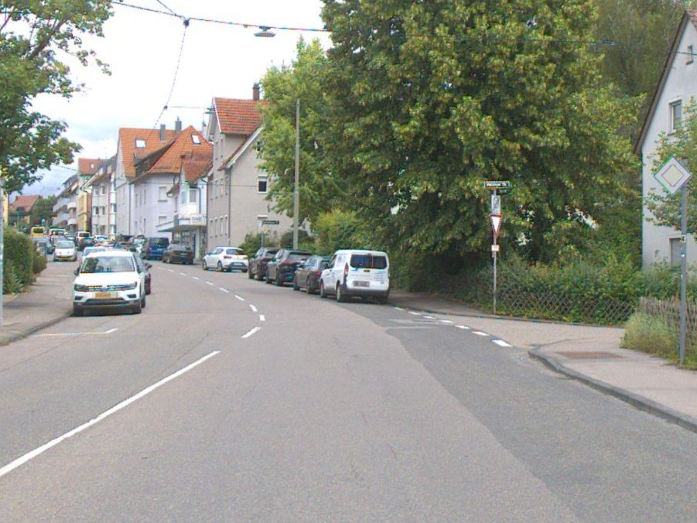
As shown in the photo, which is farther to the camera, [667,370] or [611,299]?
[611,299]

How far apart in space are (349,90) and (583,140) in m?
8.72

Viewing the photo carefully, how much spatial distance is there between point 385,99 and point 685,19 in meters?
15.6

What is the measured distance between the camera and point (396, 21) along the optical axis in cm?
4381

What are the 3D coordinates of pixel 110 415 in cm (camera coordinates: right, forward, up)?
(-245, 1295, -151)

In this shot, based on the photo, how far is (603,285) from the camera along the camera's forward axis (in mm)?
39668

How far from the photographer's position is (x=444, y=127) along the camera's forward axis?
41869 millimetres

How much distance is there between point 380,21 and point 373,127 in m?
3.53

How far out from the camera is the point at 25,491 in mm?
8509

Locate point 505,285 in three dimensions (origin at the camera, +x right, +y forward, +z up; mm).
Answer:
(5184, 41015, -761)

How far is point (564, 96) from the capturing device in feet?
156

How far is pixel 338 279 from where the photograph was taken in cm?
4434

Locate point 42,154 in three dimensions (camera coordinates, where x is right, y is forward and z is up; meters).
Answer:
(-8.64, 35.56, 2.90)

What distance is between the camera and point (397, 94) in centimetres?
4326

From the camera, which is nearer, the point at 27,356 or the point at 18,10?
the point at 27,356

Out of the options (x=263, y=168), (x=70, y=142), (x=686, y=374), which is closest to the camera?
(x=686, y=374)

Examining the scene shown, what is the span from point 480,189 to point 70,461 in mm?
31999

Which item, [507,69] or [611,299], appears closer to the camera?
[611,299]

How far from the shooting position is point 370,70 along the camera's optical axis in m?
43.7

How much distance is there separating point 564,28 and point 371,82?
7.00 meters

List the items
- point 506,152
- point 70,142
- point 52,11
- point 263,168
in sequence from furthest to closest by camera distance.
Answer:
point 263,168, point 506,152, point 70,142, point 52,11

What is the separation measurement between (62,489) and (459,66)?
35.8 meters

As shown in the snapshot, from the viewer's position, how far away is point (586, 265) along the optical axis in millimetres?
39728
